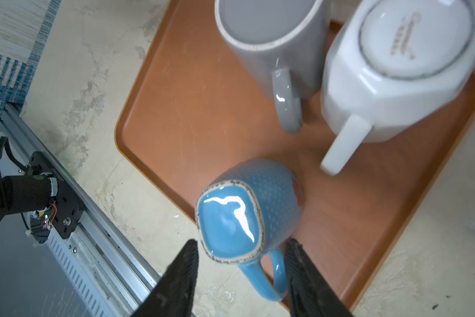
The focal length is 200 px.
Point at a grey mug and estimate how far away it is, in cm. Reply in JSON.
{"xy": [271, 5], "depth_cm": 12.5}
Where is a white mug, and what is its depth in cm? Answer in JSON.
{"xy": [406, 49], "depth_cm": 9.7}
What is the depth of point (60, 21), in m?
0.445
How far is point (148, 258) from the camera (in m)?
0.289
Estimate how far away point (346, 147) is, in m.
0.140
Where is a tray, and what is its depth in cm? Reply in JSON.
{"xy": [197, 121], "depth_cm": 27.3}
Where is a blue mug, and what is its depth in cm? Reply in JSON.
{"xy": [249, 206], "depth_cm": 12.5}
